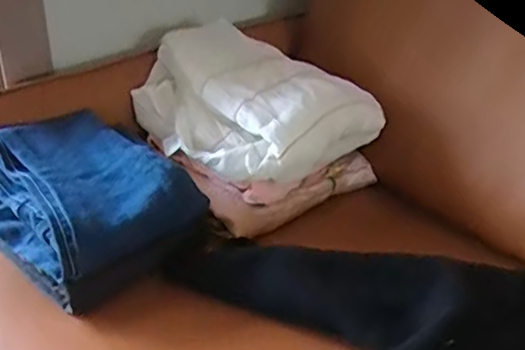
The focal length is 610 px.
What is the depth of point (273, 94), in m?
0.719
